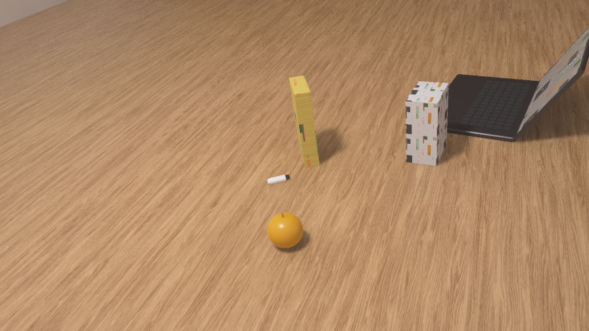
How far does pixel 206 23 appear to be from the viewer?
2.295 m

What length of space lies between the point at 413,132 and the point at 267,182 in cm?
33.2

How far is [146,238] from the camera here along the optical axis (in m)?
0.975

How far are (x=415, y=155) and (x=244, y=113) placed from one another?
0.543 metres

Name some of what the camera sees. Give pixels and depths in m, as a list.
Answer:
- box (304, 121): 1.058 m
- laptop (511, 98): 1.245 m
- plug (278, 179): 1.077 m

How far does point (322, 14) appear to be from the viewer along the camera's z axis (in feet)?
7.144

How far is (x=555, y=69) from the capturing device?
119.1cm

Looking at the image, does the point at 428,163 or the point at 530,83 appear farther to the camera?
the point at 530,83

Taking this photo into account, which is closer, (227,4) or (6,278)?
(6,278)

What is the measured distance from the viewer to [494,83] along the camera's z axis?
133.1 centimetres

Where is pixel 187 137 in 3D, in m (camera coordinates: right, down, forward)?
(-0.289, -0.076, 1.327)

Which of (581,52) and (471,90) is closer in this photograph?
(581,52)

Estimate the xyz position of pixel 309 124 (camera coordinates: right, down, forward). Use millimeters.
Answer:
(33, -89, 1064)

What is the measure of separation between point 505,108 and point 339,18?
106.4 centimetres

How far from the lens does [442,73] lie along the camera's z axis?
1.464 metres

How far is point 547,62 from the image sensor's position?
1433mm

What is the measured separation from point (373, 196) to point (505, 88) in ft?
1.861

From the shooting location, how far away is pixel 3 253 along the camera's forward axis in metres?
0.997
